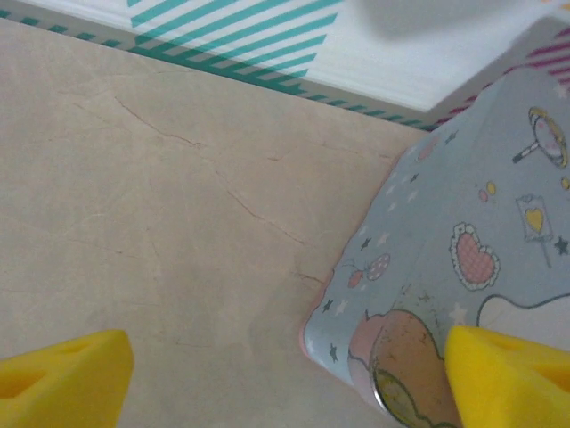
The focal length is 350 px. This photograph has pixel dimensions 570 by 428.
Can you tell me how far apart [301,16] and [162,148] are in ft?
0.27

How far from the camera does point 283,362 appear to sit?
6.02 inches

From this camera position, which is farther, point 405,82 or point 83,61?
point 405,82

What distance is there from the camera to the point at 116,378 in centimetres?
8.7

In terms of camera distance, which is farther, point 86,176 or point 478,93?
point 478,93

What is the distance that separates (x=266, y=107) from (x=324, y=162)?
4.0cm

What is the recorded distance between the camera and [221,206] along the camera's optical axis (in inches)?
6.27

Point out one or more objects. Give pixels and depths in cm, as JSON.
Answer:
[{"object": "pastel cartoon tin box", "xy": [463, 232], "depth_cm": 10.6}]

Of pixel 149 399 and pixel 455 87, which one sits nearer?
pixel 149 399

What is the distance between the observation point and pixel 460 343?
8.6cm

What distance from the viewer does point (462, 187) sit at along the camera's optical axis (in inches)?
4.33

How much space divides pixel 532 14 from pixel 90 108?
0.18 metres

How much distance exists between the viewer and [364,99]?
191mm

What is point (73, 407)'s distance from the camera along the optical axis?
7.0 cm

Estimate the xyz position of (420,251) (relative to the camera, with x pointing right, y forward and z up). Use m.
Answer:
(0.041, 0.103, -0.011)

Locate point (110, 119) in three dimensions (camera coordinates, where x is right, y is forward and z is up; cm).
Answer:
(-7.5, 15.4, 4.2)

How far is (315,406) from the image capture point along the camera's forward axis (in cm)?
15.3

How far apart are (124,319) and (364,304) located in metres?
0.10
